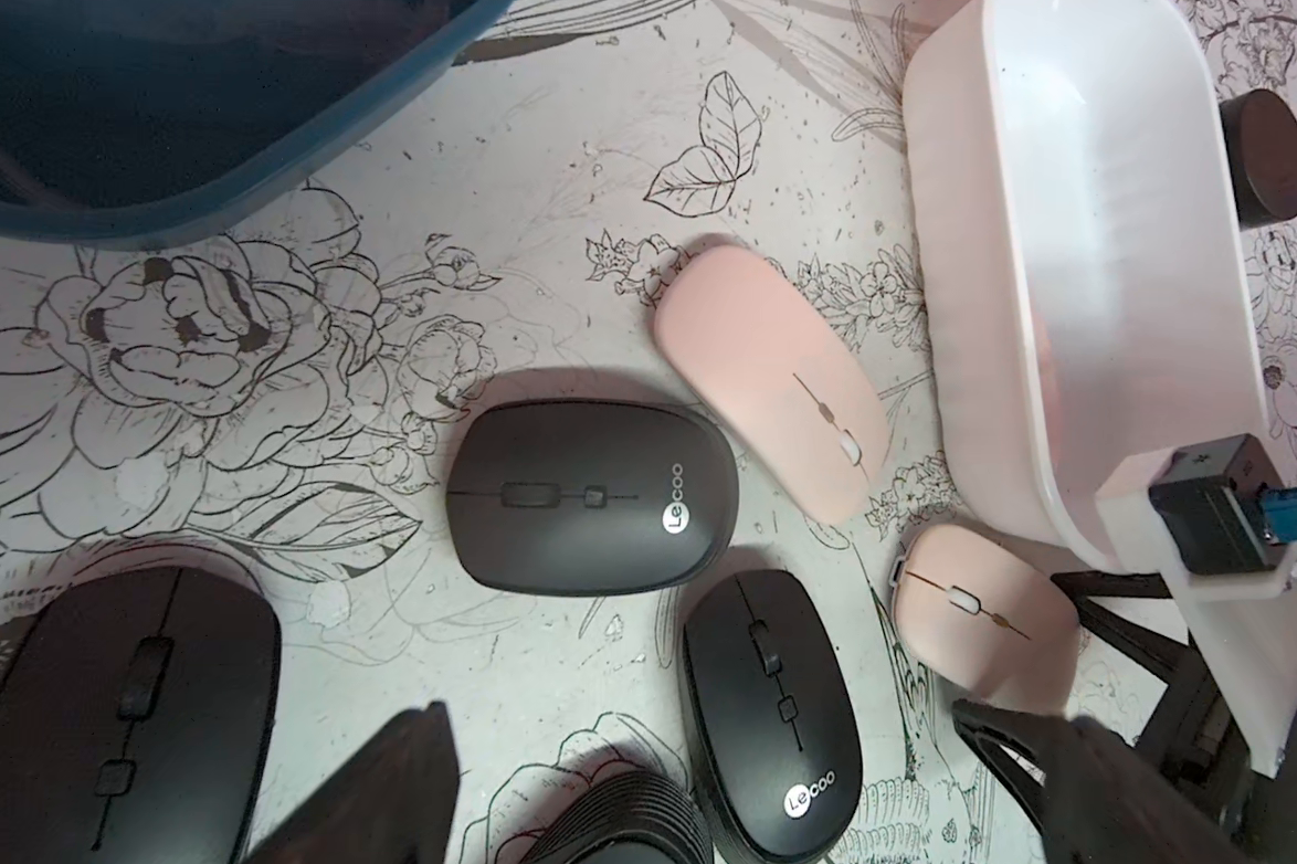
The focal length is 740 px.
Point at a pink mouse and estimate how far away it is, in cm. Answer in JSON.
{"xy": [754, 345], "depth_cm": 27.3}
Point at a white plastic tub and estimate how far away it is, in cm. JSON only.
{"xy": [1063, 115], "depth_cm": 39.7}
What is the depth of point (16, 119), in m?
0.194
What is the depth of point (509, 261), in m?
0.255
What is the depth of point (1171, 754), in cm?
24.1
